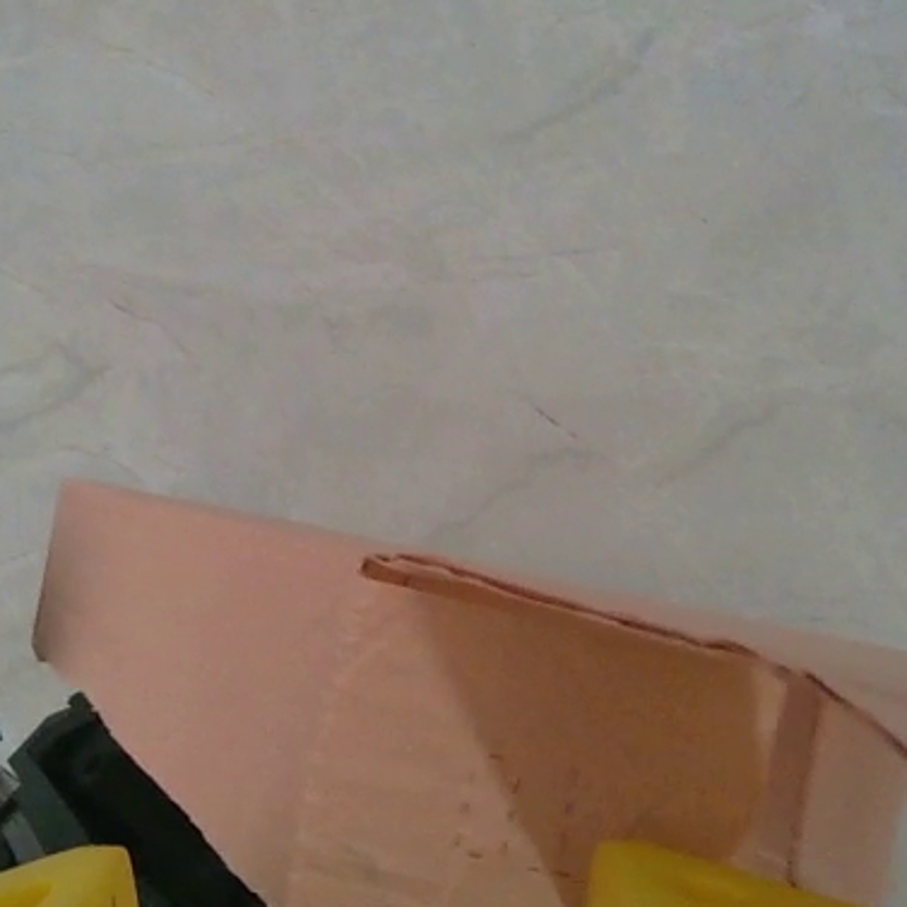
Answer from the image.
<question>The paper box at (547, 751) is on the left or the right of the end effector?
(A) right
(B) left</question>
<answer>A</answer>
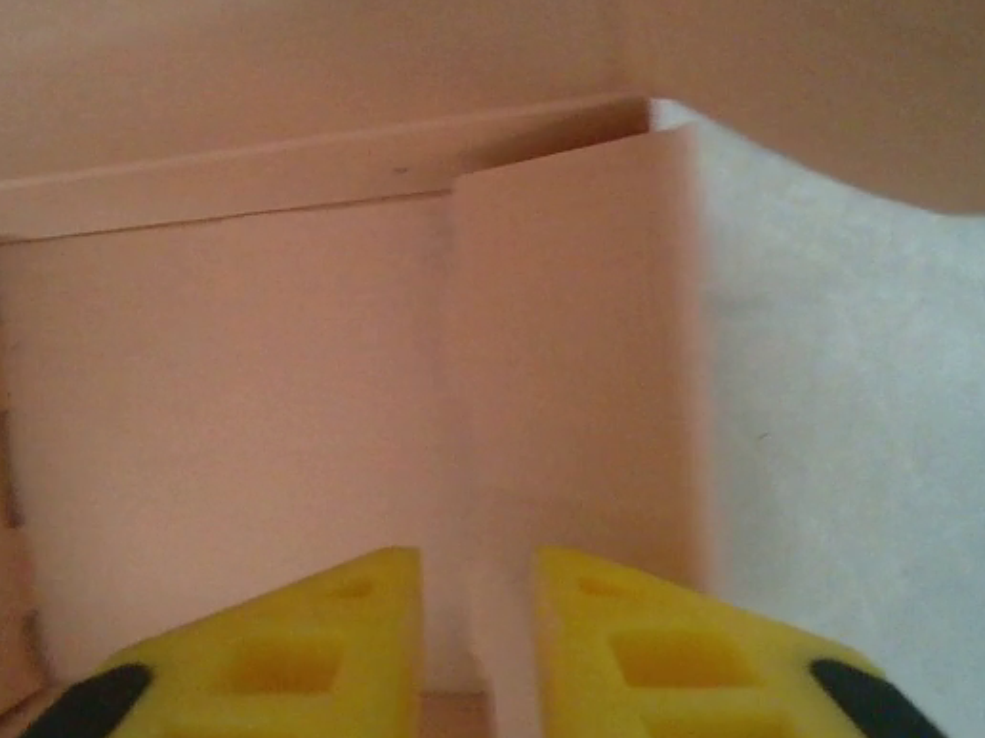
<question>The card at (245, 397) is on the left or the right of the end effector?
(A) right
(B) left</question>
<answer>B</answer>
